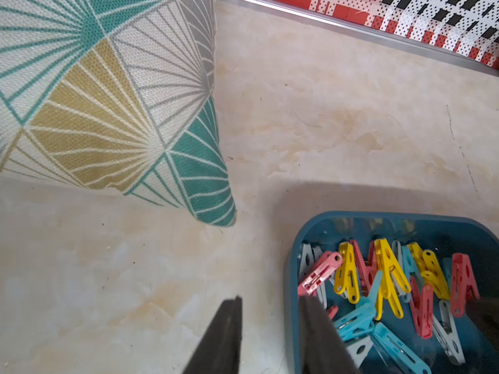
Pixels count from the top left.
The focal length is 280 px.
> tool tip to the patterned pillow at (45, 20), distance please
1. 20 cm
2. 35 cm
1
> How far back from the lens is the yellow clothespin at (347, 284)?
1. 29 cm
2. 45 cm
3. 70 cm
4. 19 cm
1
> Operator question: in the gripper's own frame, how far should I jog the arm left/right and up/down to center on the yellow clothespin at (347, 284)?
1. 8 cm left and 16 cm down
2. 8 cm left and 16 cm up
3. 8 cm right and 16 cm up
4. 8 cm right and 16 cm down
4
